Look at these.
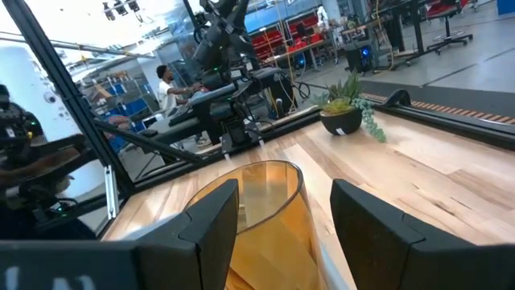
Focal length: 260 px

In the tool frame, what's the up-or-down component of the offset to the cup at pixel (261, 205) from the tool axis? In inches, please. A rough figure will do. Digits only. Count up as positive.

-2

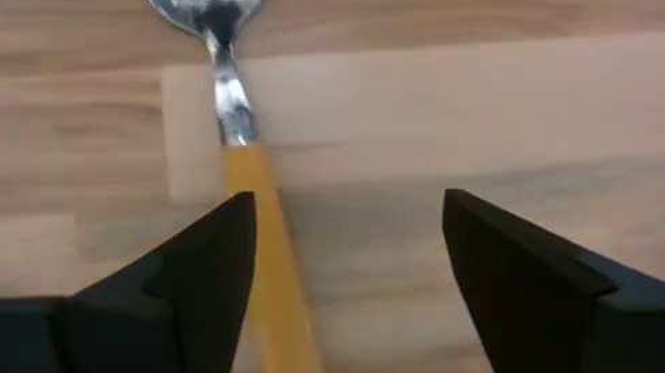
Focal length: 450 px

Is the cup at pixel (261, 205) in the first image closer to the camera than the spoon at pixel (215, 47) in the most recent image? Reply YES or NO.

NO

